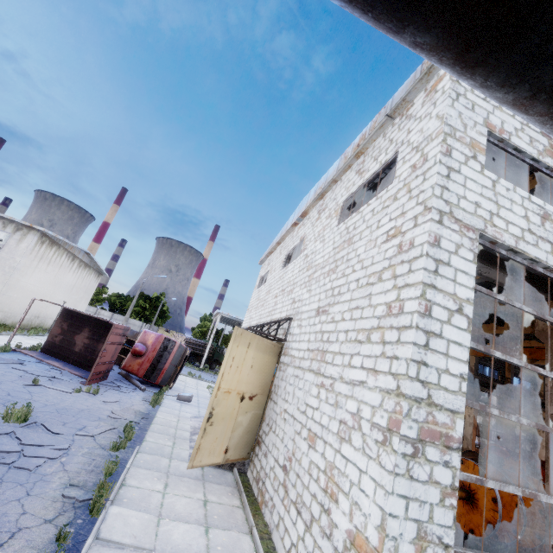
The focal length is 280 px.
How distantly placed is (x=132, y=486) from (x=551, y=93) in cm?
898

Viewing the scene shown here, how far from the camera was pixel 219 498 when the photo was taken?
7.13m

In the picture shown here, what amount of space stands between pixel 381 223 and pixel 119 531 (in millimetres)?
7994

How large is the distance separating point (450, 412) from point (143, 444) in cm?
900

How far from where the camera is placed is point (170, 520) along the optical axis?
5703 mm

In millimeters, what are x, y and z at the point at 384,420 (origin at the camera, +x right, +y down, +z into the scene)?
(1668, 2213, 4254)

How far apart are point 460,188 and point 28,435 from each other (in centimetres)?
1164

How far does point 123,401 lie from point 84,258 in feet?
78.6

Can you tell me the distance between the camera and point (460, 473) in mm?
4211

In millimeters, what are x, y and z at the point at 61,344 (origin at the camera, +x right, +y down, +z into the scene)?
(-13202, 4170, 17000)

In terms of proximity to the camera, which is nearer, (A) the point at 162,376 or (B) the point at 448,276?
(B) the point at 448,276

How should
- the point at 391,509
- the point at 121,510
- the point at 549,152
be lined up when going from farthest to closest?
the point at 549,152 > the point at 121,510 > the point at 391,509

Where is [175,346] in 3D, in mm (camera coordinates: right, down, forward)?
(-6758, 4670, 18562)

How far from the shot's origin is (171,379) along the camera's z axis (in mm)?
18547

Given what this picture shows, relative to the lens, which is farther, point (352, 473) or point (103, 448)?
point (103, 448)

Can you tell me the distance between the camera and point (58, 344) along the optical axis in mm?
17062

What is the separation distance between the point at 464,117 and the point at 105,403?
50.7ft

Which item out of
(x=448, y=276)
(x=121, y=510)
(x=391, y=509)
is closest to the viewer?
(x=391, y=509)

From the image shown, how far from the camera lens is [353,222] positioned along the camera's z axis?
321 inches

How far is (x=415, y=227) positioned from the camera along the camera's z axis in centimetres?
527

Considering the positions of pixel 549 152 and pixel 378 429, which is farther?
pixel 549 152

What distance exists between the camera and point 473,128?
5820 millimetres

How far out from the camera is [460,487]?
8383 mm
